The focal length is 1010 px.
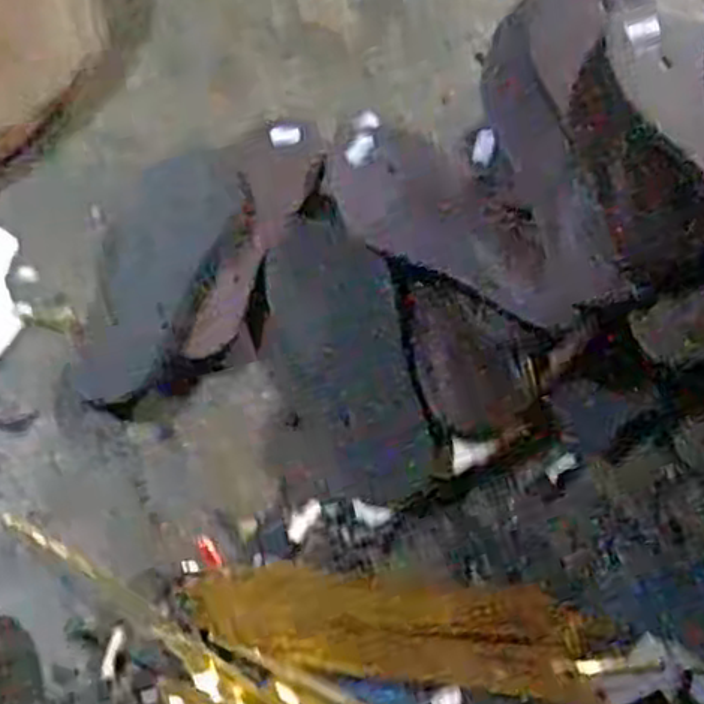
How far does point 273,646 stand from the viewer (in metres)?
0.641

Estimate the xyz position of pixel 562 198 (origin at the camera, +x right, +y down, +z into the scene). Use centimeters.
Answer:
(14.6, -10.6, 70.3)

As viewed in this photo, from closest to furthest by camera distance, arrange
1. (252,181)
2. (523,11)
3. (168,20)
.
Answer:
(523,11), (252,181), (168,20)

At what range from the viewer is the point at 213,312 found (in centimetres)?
77.7

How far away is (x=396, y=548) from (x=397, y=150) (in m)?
0.311

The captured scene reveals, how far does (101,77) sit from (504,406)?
0.472 m

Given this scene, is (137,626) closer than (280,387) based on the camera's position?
Yes

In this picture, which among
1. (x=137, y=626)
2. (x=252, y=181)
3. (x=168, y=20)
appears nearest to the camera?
(x=137, y=626)

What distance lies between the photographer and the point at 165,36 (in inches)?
36.74

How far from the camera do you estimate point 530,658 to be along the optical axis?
2.079ft

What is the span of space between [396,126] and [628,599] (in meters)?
0.405

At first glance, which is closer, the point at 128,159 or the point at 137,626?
the point at 137,626

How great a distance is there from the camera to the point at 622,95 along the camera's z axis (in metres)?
0.668

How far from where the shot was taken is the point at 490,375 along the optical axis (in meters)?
0.728

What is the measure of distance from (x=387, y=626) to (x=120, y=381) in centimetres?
26.8

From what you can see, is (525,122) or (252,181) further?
(252,181)

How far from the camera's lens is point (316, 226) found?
0.794 m

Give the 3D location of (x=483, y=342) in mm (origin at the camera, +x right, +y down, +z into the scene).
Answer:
(95, -7, 731)

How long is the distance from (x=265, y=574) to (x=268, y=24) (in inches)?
20.56

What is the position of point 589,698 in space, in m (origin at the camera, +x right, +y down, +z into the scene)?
(0.145, 0.211, 0.612)

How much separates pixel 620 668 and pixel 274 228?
1.354 feet

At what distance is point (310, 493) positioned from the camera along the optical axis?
0.704 m

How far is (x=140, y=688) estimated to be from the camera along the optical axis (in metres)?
0.628
